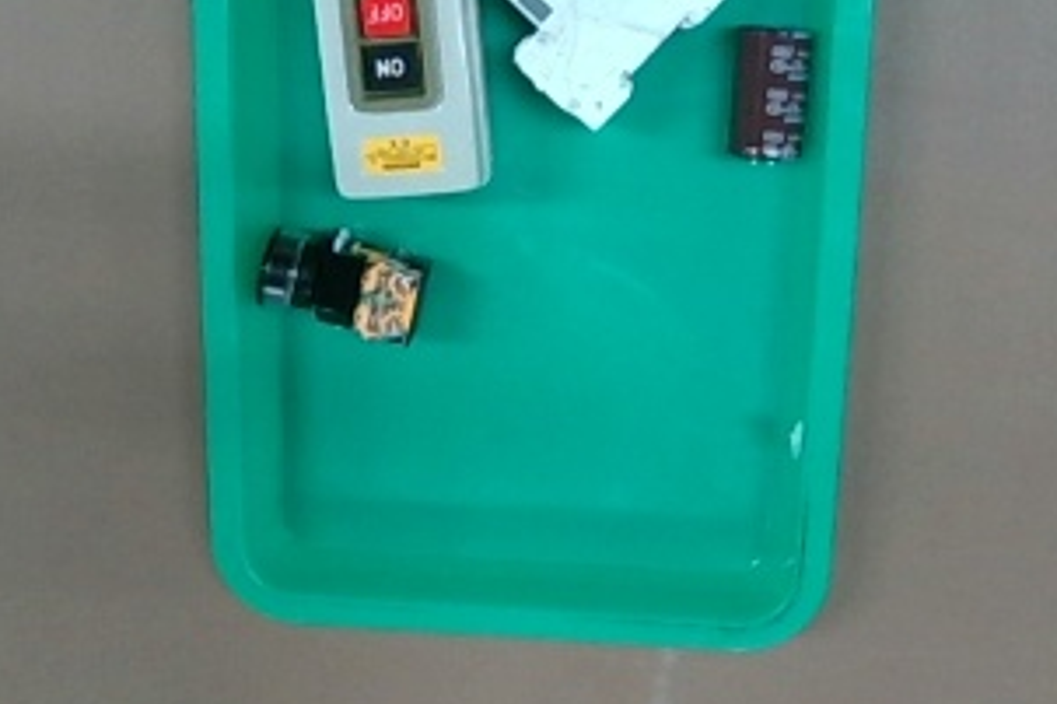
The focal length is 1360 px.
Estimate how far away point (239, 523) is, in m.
0.581
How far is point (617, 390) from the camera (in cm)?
58.3
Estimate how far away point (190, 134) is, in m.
0.575
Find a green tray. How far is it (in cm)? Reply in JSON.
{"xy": [596, 457], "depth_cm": 59.1}
